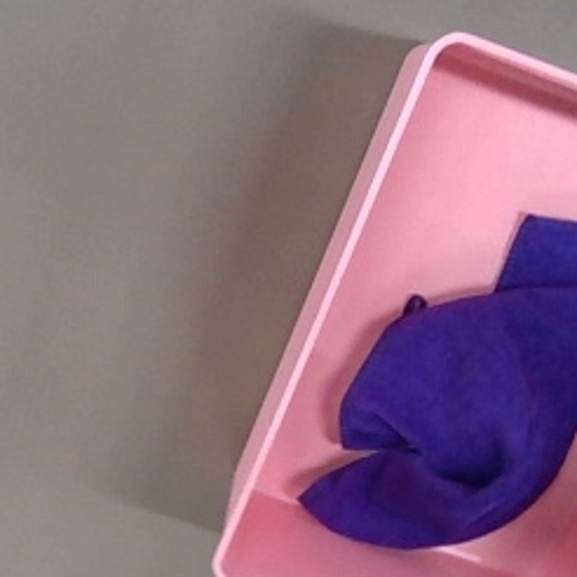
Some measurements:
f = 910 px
(1) Grasp planning: width of the cloth? (Unit: centimeters)
Solution: 13.3
(2) How much does the cloth measure along its longest side? (Unit: centimeters)
Solution: 22.8
